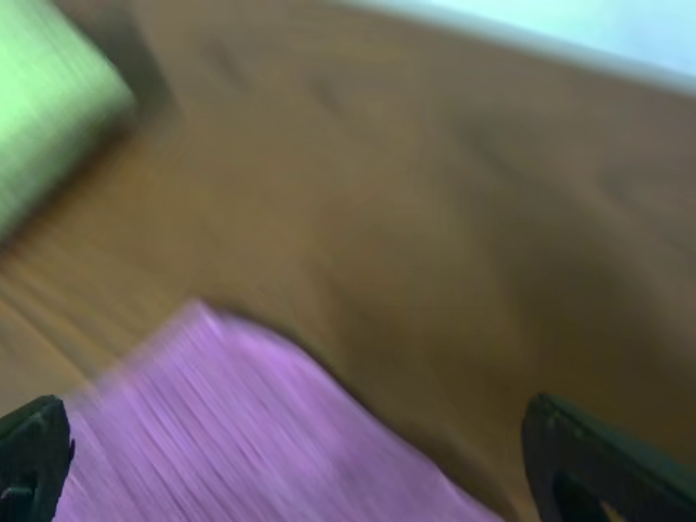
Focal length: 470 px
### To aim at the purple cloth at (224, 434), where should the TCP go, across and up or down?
3.4 cm to the left, 11.0 cm down

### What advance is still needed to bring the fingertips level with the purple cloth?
about 11.0 cm

